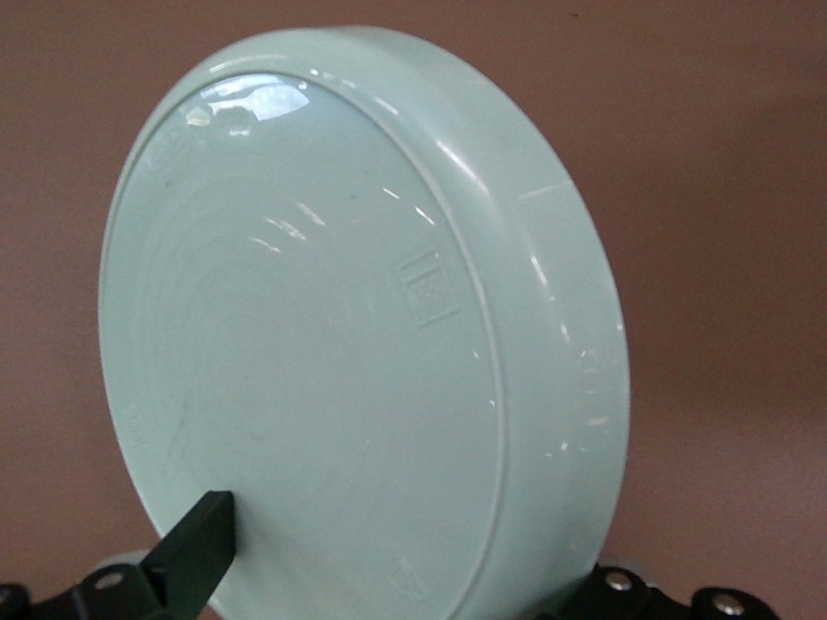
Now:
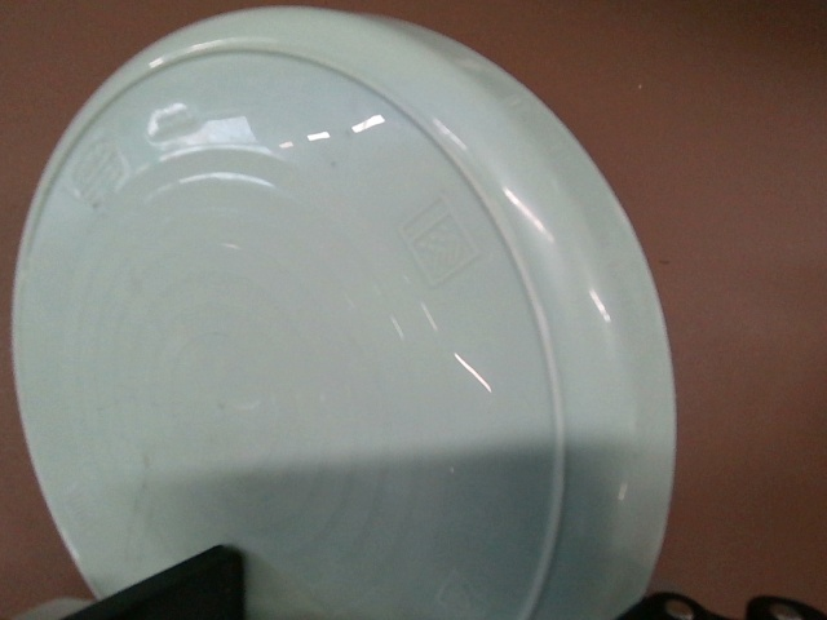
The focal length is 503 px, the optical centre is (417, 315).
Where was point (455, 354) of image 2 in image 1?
moved
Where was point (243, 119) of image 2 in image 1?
moved
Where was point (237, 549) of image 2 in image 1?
moved
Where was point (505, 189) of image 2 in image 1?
moved
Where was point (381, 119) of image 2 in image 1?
moved
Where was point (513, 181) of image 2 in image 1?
moved
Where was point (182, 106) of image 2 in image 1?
moved
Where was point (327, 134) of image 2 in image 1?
moved
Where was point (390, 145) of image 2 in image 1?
moved
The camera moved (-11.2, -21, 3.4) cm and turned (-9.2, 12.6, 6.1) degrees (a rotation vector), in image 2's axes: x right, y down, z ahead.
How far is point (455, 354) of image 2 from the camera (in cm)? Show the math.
In image 1: it moved, so can't triangulate
Depth by eye ≈ 9.6 cm
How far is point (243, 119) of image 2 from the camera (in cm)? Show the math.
In image 1: it moved, so can't triangulate
Depth by eye ≈ 10.9 cm
